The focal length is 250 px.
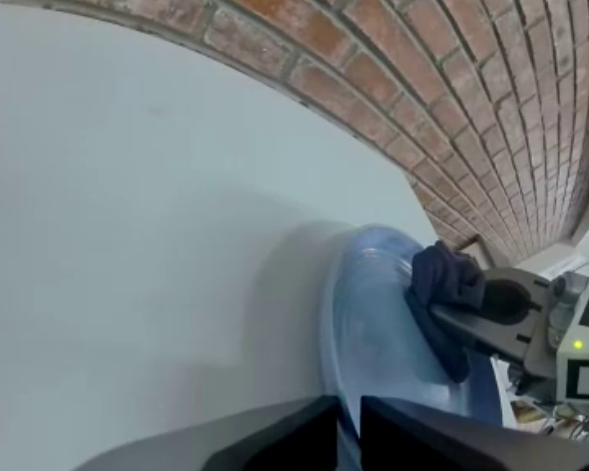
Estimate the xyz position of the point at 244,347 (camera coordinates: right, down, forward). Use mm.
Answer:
(-29, 60, 127)

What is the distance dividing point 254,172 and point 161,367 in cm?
16.4

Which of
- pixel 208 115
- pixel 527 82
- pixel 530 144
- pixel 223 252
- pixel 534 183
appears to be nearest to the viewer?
pixel 223 252

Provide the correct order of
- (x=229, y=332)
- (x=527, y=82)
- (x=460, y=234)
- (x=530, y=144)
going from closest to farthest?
(x=229, y=332) < (x=527, y=82) < (x=530, y=144) < (x=460, y=234)

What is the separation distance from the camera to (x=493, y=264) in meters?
0.88

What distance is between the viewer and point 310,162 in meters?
0.28

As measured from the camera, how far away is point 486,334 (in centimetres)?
15.2

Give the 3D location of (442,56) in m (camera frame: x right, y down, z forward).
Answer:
(0.216, -0.299, 0.319)

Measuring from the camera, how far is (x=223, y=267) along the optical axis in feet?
0.49

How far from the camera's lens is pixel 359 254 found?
190 millimetres

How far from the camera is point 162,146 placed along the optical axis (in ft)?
0.57

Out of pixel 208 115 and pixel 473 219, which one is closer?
pixel 208 115

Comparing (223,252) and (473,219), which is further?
(473,219)

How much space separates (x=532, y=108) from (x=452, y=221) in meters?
0.48

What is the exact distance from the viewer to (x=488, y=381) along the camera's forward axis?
0.557ft

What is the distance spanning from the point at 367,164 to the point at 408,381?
1.130ft

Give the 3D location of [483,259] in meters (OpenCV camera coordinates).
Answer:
(0.840, 0.080, 0.913)

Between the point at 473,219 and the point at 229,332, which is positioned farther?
the point at 473,219

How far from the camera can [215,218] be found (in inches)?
6.55

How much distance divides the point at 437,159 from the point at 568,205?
4.005 feet

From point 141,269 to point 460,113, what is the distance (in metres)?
0.56

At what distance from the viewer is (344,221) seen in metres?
0.26

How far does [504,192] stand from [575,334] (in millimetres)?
848
